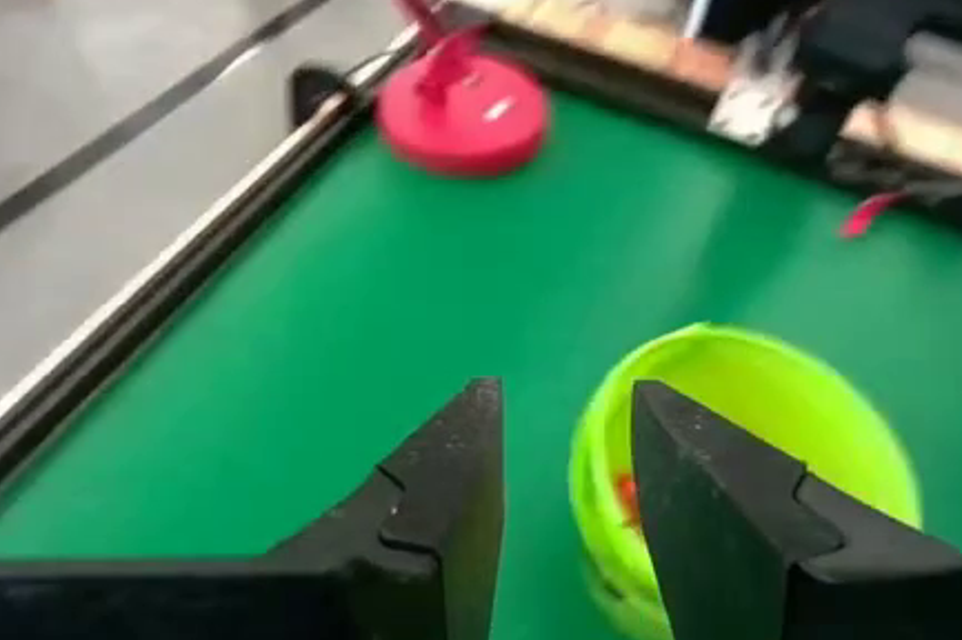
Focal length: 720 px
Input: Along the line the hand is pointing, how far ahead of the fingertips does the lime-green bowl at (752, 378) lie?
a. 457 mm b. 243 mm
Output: b
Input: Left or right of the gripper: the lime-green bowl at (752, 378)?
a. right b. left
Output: a
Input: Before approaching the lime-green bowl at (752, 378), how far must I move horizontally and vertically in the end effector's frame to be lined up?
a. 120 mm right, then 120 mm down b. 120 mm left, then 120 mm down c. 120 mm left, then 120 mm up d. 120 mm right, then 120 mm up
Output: a
